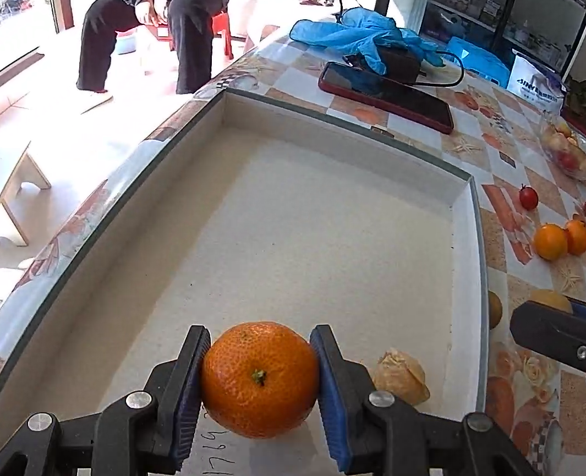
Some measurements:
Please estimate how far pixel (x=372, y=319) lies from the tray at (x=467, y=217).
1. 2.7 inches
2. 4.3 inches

2

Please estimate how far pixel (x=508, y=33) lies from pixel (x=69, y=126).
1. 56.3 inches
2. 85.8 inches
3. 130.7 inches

2

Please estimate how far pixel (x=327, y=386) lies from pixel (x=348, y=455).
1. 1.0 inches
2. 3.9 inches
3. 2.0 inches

1

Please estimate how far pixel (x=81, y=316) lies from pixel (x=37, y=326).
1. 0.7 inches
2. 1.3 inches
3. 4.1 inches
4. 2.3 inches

2

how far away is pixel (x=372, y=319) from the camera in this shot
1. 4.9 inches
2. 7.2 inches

2

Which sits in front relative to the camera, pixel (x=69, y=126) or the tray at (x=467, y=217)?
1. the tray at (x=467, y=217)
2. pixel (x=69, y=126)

1

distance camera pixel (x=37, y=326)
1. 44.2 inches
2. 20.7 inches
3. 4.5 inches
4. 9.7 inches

3

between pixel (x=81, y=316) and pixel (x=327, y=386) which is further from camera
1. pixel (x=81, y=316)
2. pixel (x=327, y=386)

1

